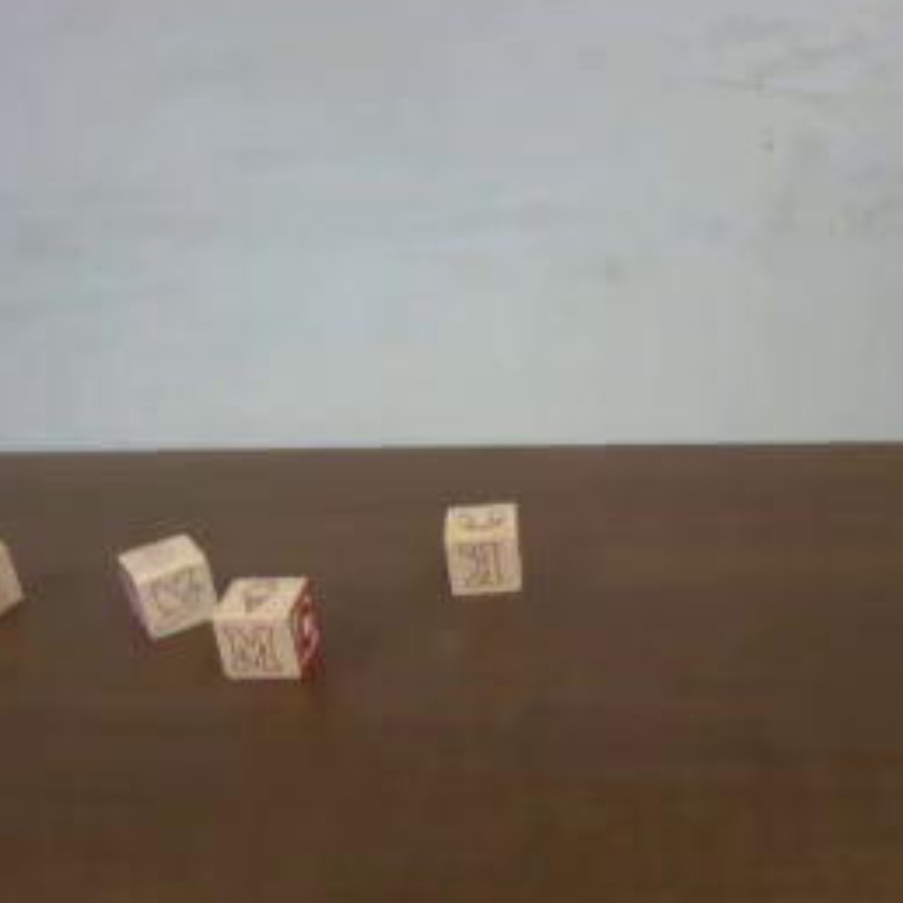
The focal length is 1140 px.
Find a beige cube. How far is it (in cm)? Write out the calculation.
Location: (484, 523)
Endpoints: (483, 505), (483, 593)
Apparent size = 593 - 505 = 88 px
Physical size ≈ 3.8 cm
Depth = focal length * physical size / apparent size = 1140 * 3.8 / 88 = 49.2 cm
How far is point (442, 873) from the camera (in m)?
0.348
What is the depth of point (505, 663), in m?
0.447
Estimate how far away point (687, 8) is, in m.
0.517
